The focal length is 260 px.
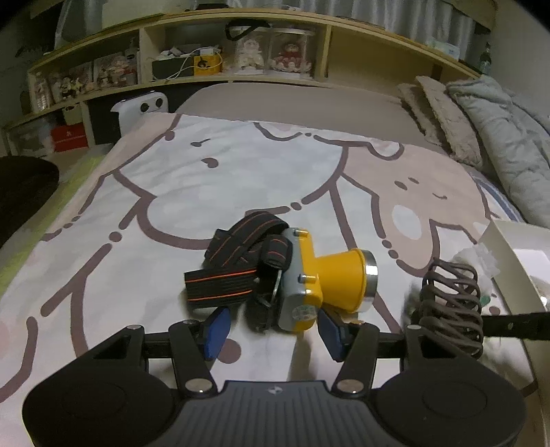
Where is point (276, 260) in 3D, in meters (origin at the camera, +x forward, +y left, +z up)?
(0.164, -0.002, -0.006)

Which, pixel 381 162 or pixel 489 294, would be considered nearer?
pixel 489 294

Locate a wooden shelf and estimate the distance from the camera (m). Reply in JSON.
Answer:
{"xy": [240, 44], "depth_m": 0.746}

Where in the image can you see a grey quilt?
[508,137]

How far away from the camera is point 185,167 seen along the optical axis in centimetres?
31.2

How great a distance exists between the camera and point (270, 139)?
15.42 inches

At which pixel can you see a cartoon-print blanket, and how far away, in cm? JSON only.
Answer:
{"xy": [240, 178], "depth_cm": 30.9}

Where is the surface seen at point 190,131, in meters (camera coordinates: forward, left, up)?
(0.380, 0.139, 0.200)

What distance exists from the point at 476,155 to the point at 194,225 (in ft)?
2.653

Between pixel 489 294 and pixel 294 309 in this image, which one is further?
pixel 489 294

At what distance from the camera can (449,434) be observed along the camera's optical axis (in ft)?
0.114

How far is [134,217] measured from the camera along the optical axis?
231 mm

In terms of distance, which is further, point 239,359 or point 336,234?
point 336,234

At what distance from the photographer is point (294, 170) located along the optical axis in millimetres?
338

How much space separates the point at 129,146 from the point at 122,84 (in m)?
0.786

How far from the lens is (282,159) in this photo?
355 millimetres

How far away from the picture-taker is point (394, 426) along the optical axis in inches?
1.67

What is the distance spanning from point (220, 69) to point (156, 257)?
973mm

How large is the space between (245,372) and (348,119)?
653 millimetres

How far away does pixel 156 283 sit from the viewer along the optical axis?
0.601 ft
